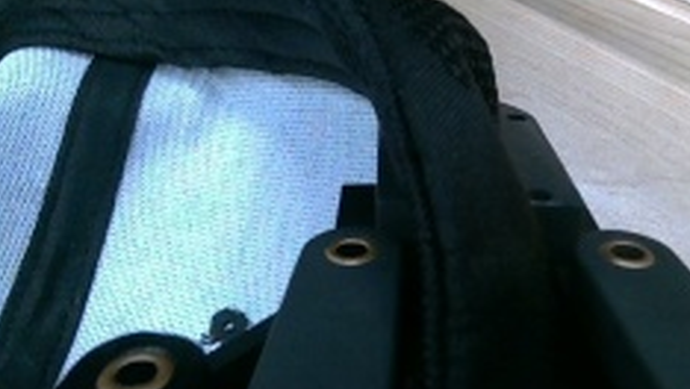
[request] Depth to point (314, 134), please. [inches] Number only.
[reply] 7.5
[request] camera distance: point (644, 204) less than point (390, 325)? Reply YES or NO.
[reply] NO
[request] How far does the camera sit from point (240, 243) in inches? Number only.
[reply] 7.3
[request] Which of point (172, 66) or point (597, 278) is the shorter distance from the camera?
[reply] point (597, 278)
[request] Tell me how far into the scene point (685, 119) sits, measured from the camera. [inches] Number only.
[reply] 7.0
